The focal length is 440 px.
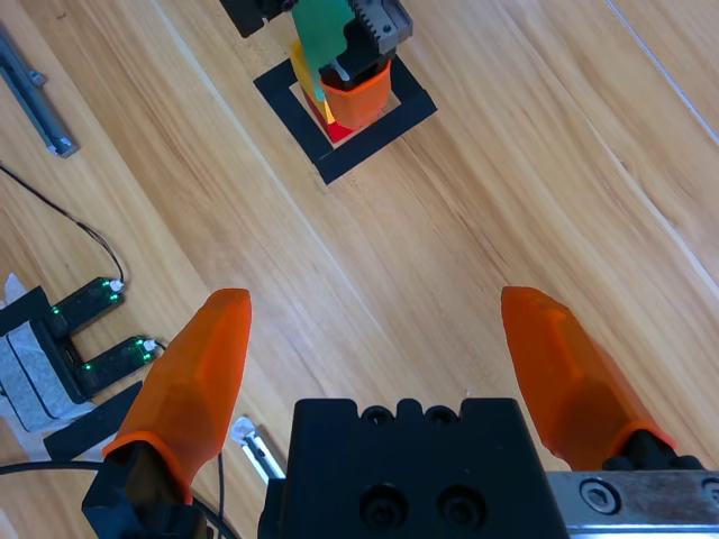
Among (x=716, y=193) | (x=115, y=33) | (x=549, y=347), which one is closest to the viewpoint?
(x=549, y=347)

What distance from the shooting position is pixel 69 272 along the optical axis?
34.0cm

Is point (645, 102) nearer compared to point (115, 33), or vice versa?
point (645, 102)

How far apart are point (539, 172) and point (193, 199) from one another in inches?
10.40

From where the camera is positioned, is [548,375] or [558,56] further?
[558,56]

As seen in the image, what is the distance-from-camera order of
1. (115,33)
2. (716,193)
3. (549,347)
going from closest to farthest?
(549,347) < (716,193) < (115,33)

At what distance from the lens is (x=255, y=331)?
332 millimetres

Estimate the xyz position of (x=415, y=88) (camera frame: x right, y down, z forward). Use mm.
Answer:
(43, -146, 336)

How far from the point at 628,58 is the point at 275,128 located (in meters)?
0.274

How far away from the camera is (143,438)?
0.274ft

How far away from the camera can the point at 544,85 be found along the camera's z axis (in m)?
0.332

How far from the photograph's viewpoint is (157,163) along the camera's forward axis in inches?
13.46

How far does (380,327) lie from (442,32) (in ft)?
0.762

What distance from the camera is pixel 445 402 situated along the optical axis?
0.323 m

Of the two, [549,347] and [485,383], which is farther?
[485,383]

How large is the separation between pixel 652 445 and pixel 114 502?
3.96 inches

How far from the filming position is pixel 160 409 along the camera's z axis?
3.56 inches

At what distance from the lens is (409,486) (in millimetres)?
67

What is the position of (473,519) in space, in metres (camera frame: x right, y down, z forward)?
(0.017, 0.037, 0.066)

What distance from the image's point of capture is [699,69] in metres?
0.328

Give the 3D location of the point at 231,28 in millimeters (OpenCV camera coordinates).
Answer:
(-101, -198, 345)

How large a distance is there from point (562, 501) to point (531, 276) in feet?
0.895

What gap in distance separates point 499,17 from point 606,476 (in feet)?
1.175
